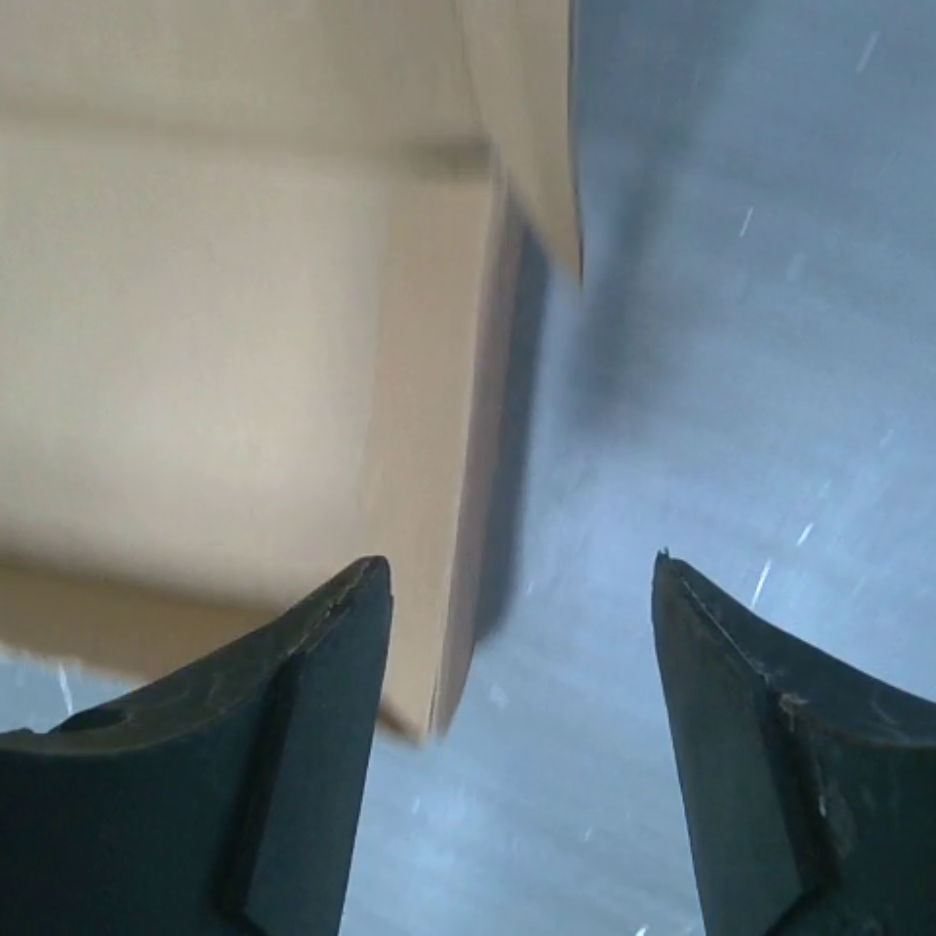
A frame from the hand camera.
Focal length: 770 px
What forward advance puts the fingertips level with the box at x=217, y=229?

176 mm from the fingertips.

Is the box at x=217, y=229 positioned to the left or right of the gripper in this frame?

Confirmed: left.

